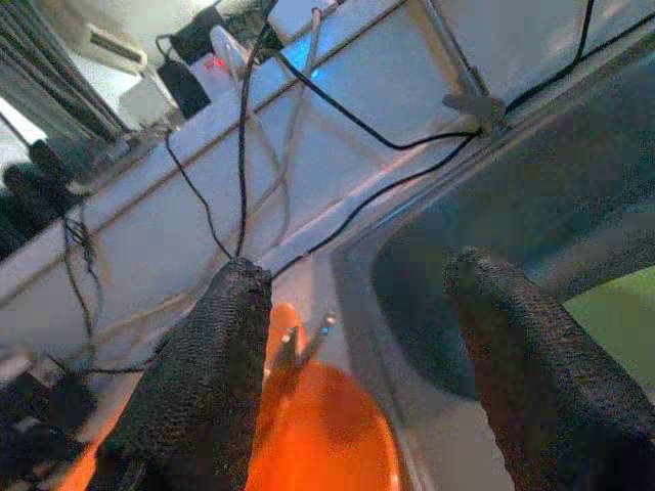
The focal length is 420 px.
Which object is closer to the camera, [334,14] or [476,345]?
[476,345]

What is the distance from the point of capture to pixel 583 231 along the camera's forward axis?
49.5 cm

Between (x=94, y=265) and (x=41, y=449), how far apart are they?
232 mm

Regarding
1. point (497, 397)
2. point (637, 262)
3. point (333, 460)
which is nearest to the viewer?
point (497, 397)

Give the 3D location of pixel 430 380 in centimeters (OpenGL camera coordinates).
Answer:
(5.6, -7.5, -23.3)

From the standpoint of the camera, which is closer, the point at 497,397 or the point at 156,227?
the point at 497,397

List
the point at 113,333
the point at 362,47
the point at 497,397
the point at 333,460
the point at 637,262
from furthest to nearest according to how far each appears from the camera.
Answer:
the point at 113,333
the point at 362,47
the point at 637,262
the point at 333,460
the point at 497,397

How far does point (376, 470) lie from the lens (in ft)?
0.611

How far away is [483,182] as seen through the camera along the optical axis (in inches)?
19.07

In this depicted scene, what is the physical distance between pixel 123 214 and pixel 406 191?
1.236 feet

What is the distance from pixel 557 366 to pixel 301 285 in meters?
0.444

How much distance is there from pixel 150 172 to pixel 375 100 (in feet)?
0.981

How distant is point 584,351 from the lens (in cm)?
6.4

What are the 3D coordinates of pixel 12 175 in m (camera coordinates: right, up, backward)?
(-0.441, 0.099, -0.569)

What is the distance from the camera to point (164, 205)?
54.2cm

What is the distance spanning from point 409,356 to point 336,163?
1.108ft

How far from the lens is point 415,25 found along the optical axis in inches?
19.72

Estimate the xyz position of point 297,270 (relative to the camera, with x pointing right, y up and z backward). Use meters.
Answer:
(-0.045, -0.032, -0.556)

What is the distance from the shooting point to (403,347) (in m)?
0.291

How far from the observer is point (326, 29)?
492 millimetres

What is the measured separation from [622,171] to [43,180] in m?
0.750

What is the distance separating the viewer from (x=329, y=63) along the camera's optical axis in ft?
1.670

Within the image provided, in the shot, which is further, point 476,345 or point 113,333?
point 113,333
